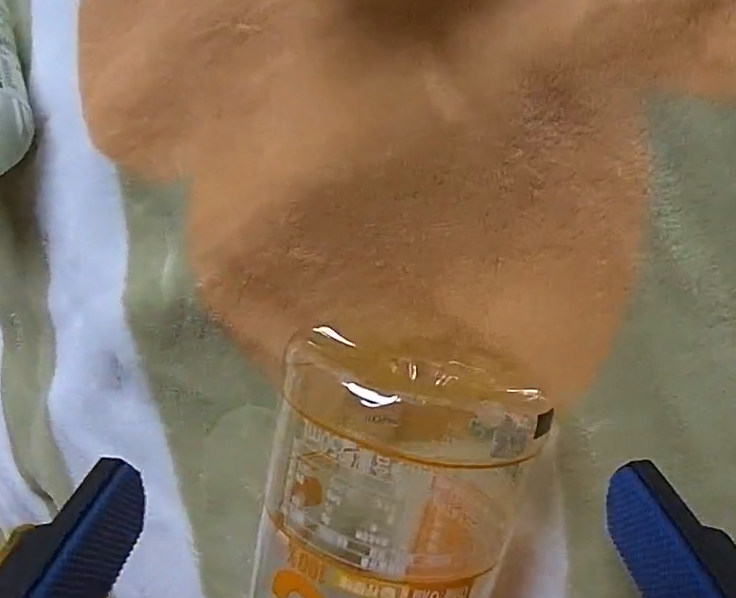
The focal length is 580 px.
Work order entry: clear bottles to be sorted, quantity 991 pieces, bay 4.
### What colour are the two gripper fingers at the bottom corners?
The gripper fingers are blue and black.

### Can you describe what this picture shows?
A clear plastic container with orange printing lies between two gripper fingers on a soft, patterned fabric, with part of a pale object at the upper left edge.

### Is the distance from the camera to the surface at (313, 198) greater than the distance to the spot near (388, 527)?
Yes.

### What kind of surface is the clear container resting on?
It is resting on a soft, fuzzy fabric like a blanket.

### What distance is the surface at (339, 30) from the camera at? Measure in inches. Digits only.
5.5

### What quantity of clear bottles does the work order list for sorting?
991 pieces

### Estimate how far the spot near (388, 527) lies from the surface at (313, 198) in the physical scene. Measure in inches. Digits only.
3.4

